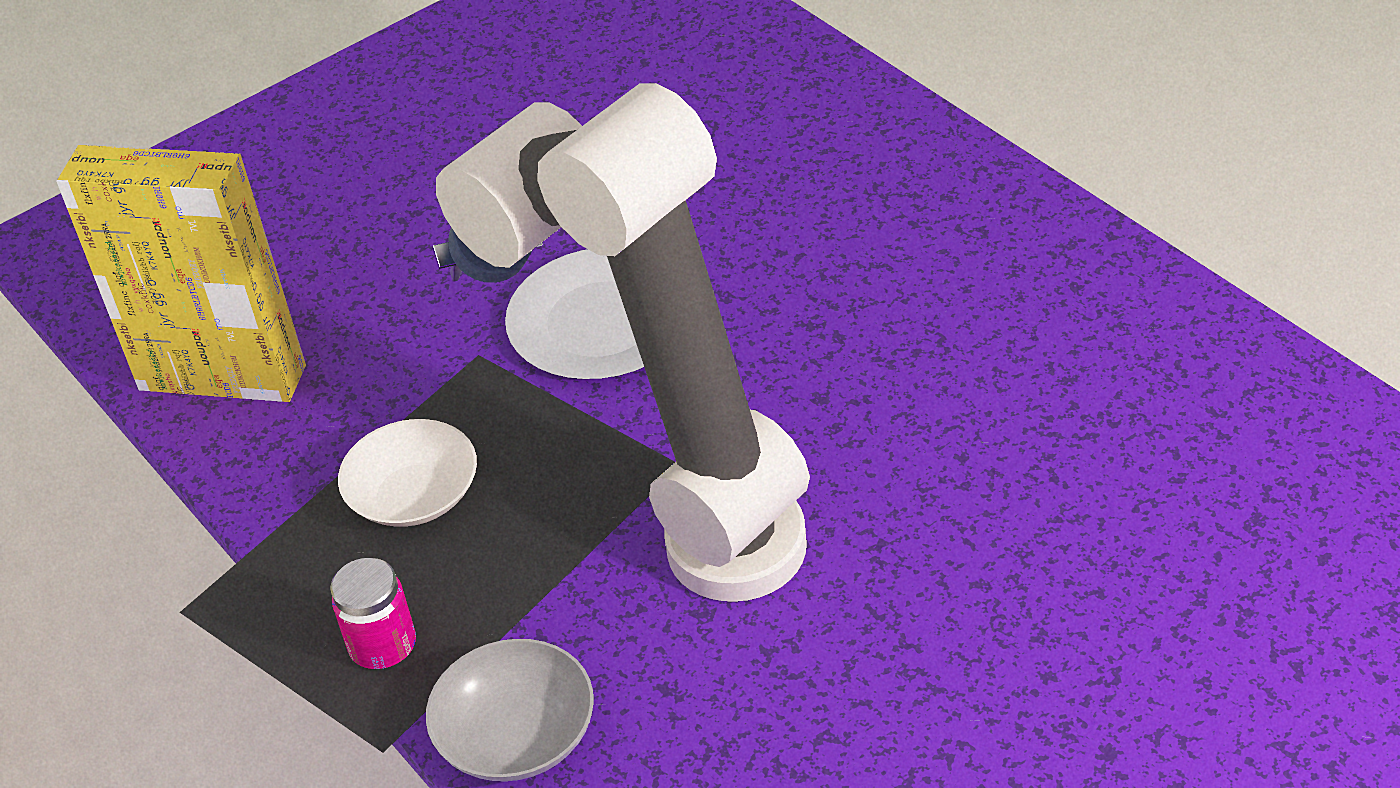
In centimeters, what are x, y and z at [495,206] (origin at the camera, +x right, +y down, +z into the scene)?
(-17.3, -15.9, 182.1)

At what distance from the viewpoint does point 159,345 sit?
2.239 meters

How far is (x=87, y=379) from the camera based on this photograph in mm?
2318

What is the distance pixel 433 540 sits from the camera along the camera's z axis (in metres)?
2.111

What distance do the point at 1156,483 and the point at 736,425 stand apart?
0.440 m

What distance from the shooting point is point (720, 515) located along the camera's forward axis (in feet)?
6.356

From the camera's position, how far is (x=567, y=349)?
89.69 inches

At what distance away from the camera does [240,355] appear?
87.62 inches

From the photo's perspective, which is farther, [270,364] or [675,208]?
[270,364]

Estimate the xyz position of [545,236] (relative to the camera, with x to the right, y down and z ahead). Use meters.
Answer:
(-0.134, -0.137, 1.864)

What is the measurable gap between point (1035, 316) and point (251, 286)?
80.8cm

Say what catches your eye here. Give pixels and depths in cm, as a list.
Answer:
- plate [573,319]: 231.0 cm

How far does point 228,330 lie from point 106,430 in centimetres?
140.2

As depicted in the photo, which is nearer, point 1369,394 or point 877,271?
point 1369,394

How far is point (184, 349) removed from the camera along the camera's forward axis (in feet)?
7.335

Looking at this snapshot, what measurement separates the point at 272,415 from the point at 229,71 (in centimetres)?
208.0

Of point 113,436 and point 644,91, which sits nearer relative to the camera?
point 644,91

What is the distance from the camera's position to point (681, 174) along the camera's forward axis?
5.819ft
